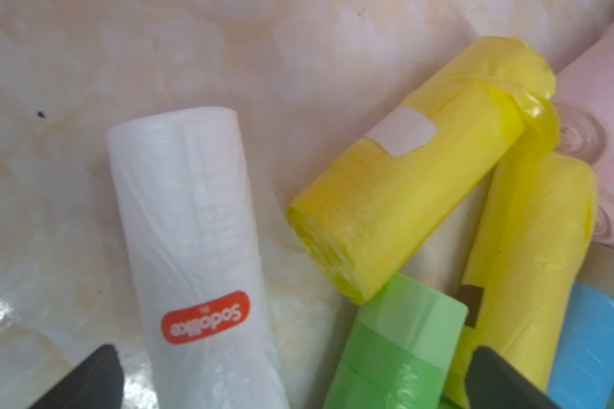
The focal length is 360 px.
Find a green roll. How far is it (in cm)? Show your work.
Position in the image: (390, 376)
Endpoints: (335, 372), (437, 406)
Span in the image = √((437 − 335)² + (406 − 372)²) = 108 px
True span ≈ 4.1 cm
Depth = focal length × true span / span in the image = 360 × 4.1 / 108 = 13.7 cm
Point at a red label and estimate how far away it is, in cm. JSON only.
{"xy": [206, 318], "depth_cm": 11.1}
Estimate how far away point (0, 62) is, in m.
0.126
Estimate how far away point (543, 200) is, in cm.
17.8
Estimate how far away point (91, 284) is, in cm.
13.5
